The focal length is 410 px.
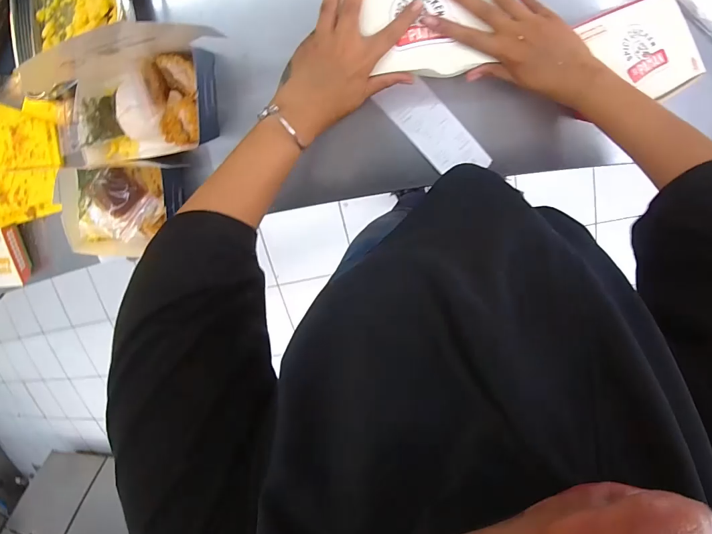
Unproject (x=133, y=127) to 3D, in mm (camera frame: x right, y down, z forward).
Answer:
(-283, -168, 438)

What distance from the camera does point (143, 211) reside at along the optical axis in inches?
18.61

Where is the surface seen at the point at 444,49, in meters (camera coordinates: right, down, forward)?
(0.080, -0.213, 0.356)

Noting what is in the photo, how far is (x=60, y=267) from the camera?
0.599 m

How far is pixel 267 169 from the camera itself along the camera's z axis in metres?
0.343

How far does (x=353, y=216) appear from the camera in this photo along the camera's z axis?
132.1 cm

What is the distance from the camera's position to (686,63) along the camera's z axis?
1.042 ft

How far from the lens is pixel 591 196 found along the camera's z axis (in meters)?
1.298

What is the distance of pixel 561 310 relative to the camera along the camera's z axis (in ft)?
0.637

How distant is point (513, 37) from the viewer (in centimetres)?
32.3

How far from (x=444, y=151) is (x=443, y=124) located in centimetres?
3.2

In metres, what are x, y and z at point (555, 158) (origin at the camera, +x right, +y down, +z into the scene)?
(0.243, -0.135, 0.451)

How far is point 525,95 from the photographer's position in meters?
0.427
